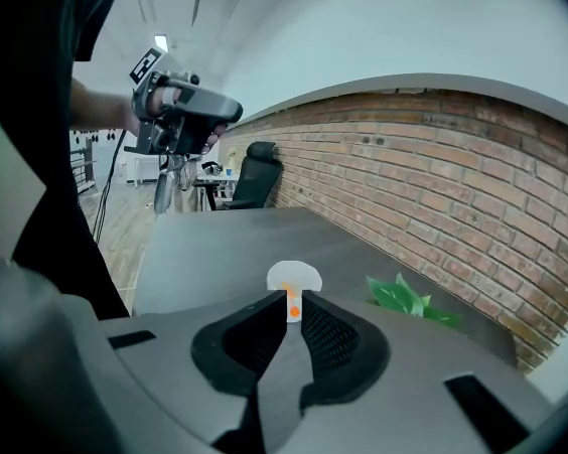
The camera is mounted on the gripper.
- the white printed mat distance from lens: Not in frame.
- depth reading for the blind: Not in view.
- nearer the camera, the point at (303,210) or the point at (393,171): The point at (393,171).
